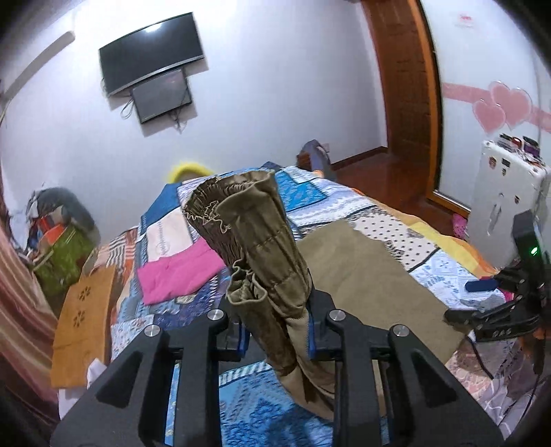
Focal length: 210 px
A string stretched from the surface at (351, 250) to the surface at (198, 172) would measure 139 centimeters.
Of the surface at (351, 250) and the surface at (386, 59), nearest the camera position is the surface at (351, 250).
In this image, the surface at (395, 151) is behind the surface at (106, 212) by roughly 76 centimeters.
